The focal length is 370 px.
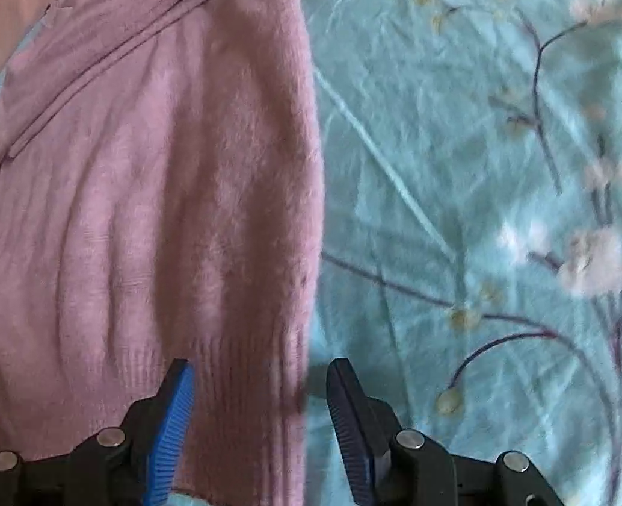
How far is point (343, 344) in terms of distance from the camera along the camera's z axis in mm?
125

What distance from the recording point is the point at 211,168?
0.577 ft

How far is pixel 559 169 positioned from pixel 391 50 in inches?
3.73

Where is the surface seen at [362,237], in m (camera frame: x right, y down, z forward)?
(0.019, -0.006, 0.132)

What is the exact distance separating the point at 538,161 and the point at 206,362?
15.3 centimetres

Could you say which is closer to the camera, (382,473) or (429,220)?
(382,473)

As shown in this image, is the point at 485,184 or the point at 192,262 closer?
the point at 485,184

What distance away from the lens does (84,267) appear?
21.3 centimetres

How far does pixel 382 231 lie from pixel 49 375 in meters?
0.24

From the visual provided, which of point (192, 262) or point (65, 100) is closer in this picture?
point (192, 262)

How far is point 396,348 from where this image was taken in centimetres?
11.6

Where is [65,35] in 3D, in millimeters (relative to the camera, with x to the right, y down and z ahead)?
(-286, -277, 318)

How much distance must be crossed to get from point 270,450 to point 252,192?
105mm

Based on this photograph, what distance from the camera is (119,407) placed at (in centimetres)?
17.2

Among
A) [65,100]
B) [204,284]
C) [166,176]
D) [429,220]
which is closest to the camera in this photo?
[429,220]

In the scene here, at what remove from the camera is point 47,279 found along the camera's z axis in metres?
0.23

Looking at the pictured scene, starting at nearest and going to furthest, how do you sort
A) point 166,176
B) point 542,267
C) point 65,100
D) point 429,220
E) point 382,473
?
point 382,473, point 542,267, point 429,220, point 166,176, point 65,100

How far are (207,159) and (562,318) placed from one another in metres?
0.17

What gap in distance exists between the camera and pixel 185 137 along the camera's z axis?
209mm

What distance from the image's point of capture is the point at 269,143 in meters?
0.16

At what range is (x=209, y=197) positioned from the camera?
0.17m

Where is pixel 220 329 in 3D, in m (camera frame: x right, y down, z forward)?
(-0.038, 0.032, 0.149)

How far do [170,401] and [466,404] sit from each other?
8.8 cm
